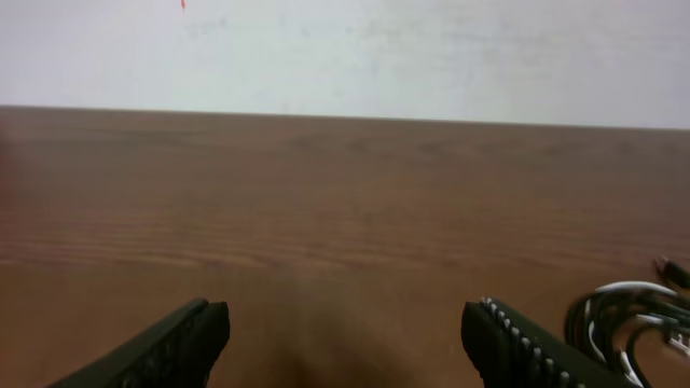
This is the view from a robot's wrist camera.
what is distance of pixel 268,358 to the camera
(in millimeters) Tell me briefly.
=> From where the picture was taken, pixel 268,358 is about 255 millimeters away.
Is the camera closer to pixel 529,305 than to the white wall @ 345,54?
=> yes
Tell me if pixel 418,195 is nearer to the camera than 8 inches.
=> no
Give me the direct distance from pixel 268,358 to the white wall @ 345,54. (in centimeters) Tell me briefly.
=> The distance from pixel 268,358 to the white wall @ 345,54 is 46.2 centimeters.
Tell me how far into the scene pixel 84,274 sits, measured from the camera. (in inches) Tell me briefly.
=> Pixel 84,274 appears at a camera distance of 12.1 inches.
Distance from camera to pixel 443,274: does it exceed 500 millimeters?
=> no
